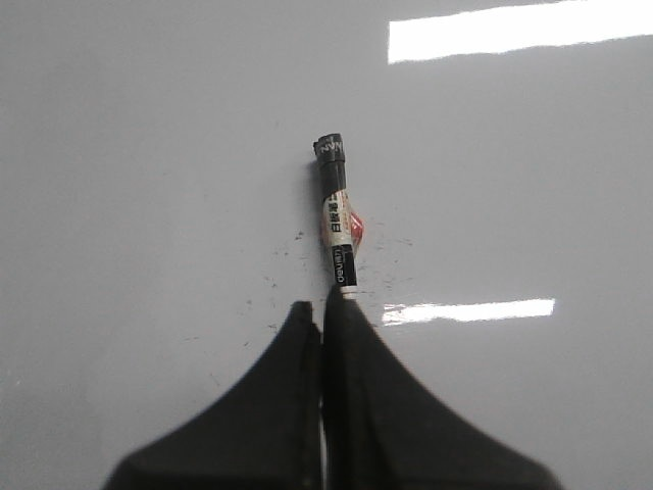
Operator: Let me know the depth of the surface at x=149, y=375.
Robot: 33.7 cm
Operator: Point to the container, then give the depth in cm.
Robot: I can't see the container here.
